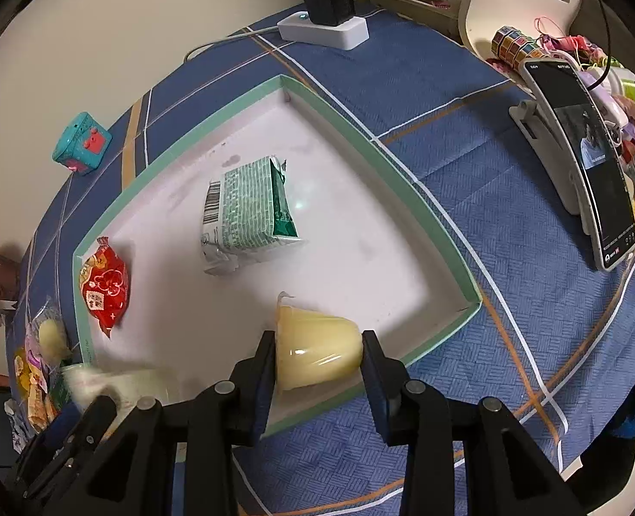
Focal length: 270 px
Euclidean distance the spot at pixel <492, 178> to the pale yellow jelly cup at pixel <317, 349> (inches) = 6
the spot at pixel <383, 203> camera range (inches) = 6
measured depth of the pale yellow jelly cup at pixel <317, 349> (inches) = 4
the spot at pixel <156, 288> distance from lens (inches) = 7
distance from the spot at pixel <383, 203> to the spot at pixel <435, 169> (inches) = 2
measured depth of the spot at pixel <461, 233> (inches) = 6
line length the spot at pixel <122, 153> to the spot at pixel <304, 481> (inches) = 17
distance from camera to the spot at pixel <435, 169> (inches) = 6
